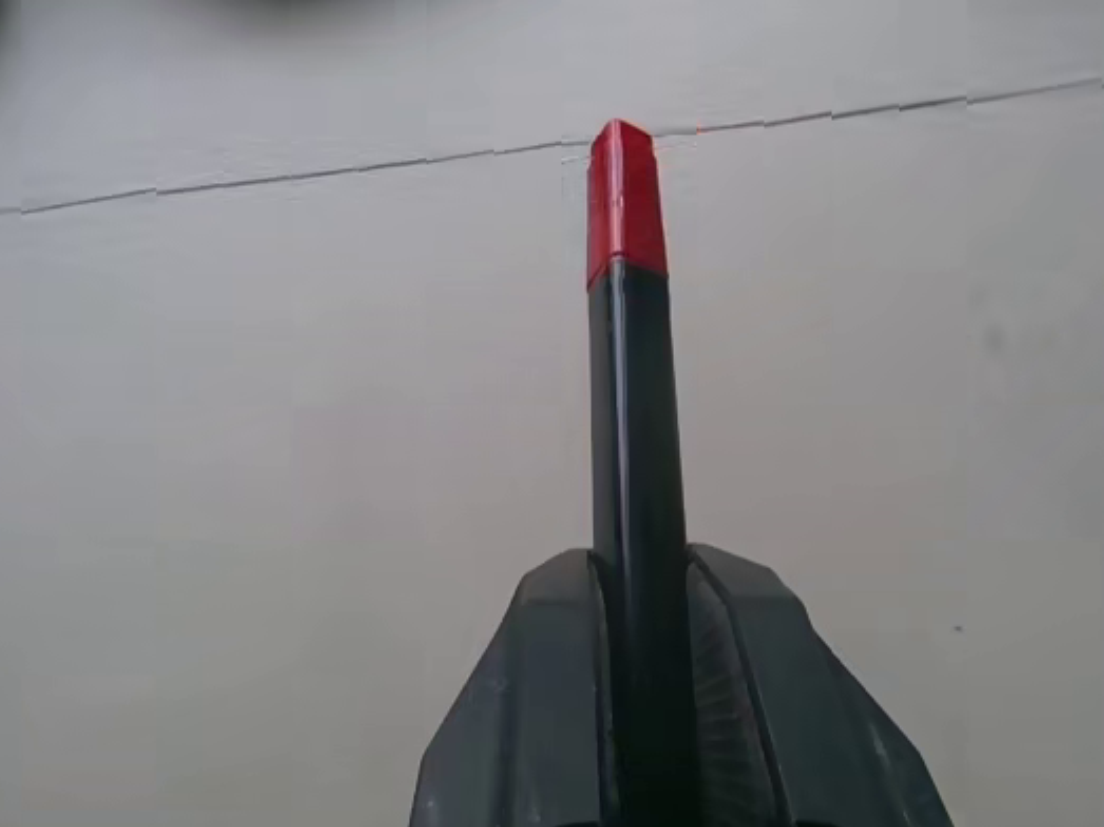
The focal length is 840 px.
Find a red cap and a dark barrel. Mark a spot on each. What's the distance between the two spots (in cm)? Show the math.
Red cap: pixel (625, 201), depth ≈ 11.4 cm
Dark barrel: pixel (638, 465), depth ≈ 9.5 cm
Gap in the image plane ≈ 3.7 cm
Depth gap = 11.4 - 9.5 = 1.9 cm
Total distance = √(gap in the image plane² + depth gap²) = √(3.7² + 1.9²) = 4.2 cm
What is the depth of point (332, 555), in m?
0.17
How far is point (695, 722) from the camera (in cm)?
7.9
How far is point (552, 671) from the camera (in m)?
0.07
